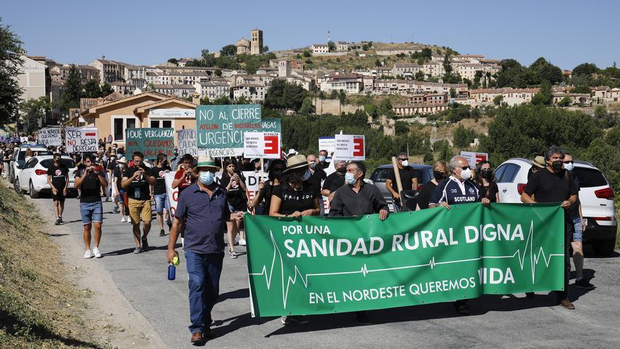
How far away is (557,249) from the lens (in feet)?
29.0

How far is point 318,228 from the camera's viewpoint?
7.79m

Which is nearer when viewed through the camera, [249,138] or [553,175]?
[553,175]

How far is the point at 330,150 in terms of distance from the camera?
23.0 m

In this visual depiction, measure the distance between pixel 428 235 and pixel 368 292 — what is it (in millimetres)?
957

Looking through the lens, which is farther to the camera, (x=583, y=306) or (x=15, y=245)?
(x=15, y=245)

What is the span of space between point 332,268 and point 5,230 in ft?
24.9

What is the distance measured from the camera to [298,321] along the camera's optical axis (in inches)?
315

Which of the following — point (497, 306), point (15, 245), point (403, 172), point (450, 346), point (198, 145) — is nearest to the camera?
point (450, 346)

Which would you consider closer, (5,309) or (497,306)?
(5,309)

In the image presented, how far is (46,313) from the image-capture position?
787 centimetres

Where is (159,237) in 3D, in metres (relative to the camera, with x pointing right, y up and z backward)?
(-3.25, -1.37, -15.70)

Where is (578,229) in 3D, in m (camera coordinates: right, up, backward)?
(3.55, -0.73, -9.61)

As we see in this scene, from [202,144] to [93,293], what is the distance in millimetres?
8321

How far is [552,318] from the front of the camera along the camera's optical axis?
26.9ft

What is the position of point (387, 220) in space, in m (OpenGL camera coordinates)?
(0.86, -0.51, -8.02)

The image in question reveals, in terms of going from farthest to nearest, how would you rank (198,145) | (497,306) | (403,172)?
(198,145) > (403,172) > (497,306)

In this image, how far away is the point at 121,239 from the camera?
50.7 feet

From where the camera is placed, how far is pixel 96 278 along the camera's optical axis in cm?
1084

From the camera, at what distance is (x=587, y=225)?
1226 centimetres

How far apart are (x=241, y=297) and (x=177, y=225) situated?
218 cm

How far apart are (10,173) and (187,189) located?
27.4 m

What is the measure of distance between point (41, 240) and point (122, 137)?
44496 mm
